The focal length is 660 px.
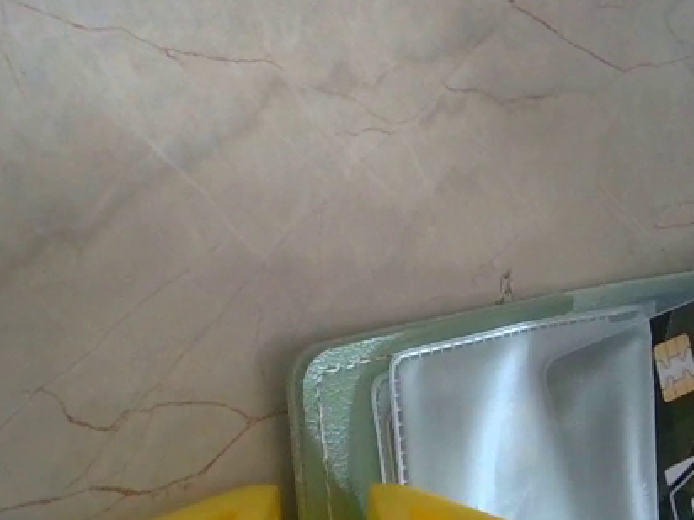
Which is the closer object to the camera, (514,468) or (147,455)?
(147,455)

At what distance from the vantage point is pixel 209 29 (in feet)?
0.29

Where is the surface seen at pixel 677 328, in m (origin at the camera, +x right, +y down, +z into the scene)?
(0.063, 0.013, 0.128)

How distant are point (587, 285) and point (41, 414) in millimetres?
96

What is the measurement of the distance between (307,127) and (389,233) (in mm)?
21

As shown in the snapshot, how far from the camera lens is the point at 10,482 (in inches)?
2.97

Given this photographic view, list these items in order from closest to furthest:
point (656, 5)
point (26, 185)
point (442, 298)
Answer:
point (26, 185) → point (442, 298) → point (656, 5)

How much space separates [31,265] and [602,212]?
0.10m

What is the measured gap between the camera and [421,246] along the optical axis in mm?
106

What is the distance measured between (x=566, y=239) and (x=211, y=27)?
73 millimetres

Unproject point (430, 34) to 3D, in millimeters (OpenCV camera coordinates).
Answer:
(13, -36, 106)

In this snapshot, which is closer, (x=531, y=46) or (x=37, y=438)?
(x=37, y=438)

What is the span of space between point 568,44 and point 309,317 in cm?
7.1

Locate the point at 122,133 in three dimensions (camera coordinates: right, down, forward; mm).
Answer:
(-28, -16, 82)

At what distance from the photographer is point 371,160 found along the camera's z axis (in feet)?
0.33

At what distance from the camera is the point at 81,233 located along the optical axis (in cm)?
7.9

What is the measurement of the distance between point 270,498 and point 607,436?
68mm

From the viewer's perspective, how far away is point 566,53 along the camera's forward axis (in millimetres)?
122

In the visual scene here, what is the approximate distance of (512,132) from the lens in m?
0.12

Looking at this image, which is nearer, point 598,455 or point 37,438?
point 37,438

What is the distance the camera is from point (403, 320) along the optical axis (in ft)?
0.34

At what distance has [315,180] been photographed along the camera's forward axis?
0.10m

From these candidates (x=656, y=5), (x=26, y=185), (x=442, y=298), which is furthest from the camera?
(x=656, y=5)
